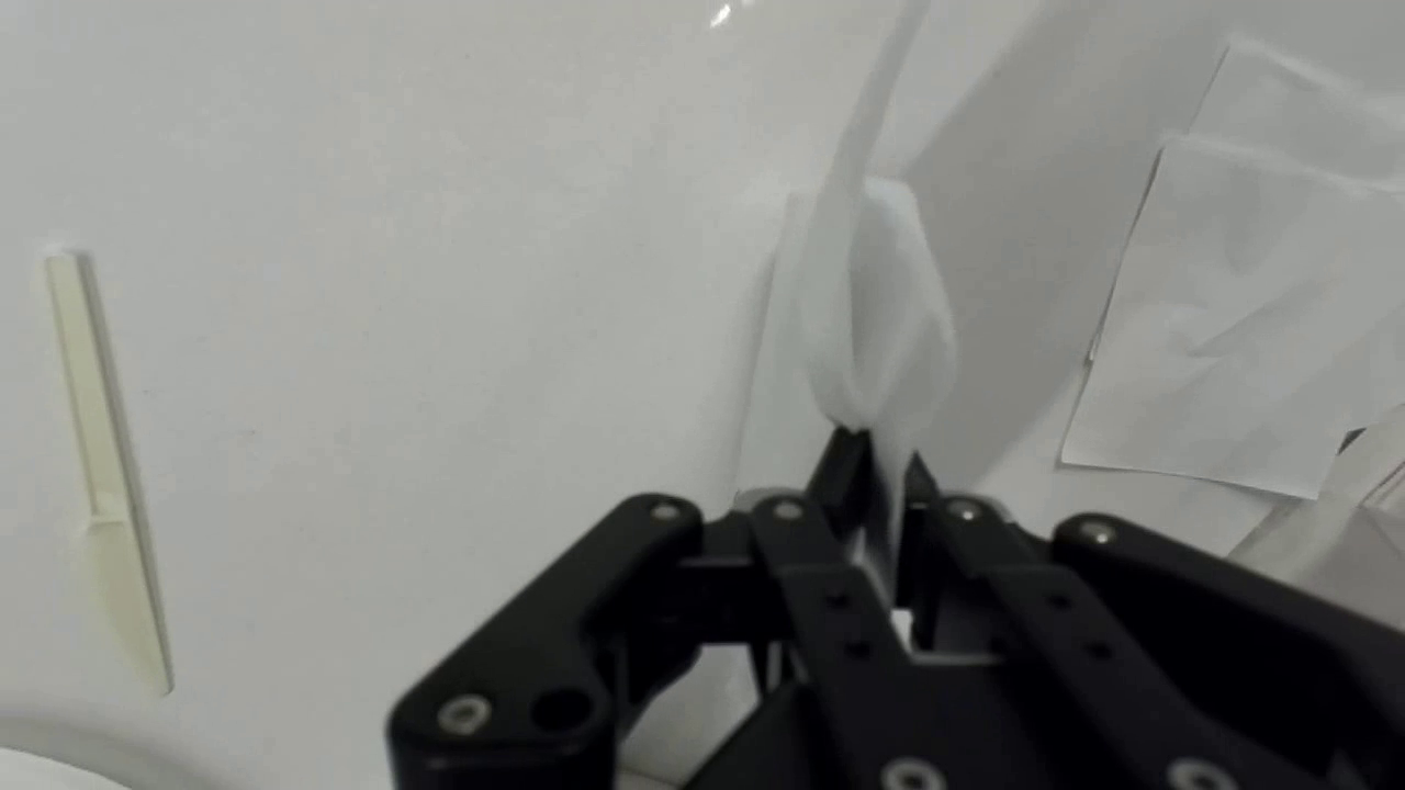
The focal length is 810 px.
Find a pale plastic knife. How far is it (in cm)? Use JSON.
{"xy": [104, 473], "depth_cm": 24.8}
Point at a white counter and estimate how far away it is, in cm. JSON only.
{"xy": [439, 330], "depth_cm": 25.5}
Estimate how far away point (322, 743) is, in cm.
29.2
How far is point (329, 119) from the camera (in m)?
0.232
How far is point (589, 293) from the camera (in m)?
0.261
